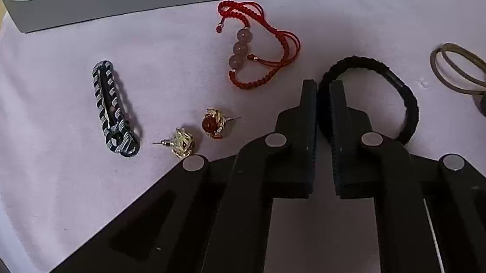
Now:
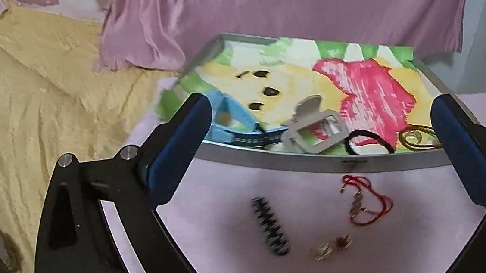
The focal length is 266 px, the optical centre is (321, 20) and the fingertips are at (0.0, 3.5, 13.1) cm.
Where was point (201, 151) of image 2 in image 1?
[31, 15]
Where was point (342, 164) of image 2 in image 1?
out of view
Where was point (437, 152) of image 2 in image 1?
out of view
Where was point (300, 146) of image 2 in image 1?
out of view
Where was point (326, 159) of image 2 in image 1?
out of view
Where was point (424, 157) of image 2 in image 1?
out of view
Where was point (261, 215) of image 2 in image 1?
[99, 90]
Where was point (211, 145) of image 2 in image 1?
[40, 0]
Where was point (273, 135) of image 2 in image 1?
out of view
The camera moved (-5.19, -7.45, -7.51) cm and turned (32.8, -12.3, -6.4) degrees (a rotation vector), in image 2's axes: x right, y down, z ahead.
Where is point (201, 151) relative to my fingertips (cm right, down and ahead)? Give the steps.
Match in image 1: (31, 15)
Lens distortion: too large to triangulate
Estimated depth ≈ 20.0 cm
Right of the camera ≈ -10.8 cm
Down from the camera ≈ 11.7 cm
From the fingertips = (right, down, depth) - fingertips = (-10.8, 11.7, 20.0) - (0.0, 3.5, 13.1) = (-10.8, 8.2, 6.9) cm
Would the fingertips close on that exact spot? no
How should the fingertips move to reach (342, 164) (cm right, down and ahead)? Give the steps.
Match in image 1: out of view, so can't triangulate
Estimated depth ≈ 21.2 cm
Right of the camera ≈ 1.9 cm
Down from the camera ≈ 12.8 cm
From the fingertips = (right, down, depth) - fingertips = (1.9, 12.8, 21.2) - (0.0, 3.5, 13.1) = (1.9, 9.3, 8.1) cm
Would the fingertips close on that exact spot? no
